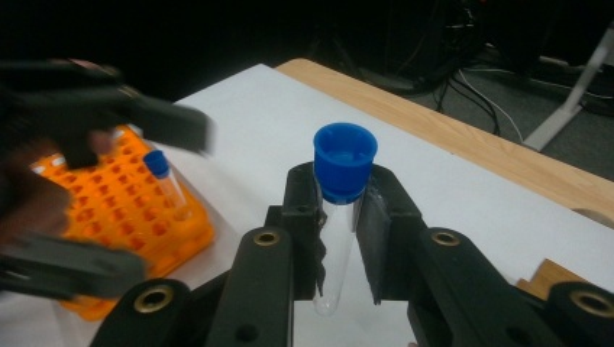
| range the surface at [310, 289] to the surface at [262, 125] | 40.1 cm |
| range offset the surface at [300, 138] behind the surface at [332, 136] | 36.3 cm |
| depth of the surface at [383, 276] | 7.9 cm |
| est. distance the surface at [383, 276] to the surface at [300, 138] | 36.5 cm |
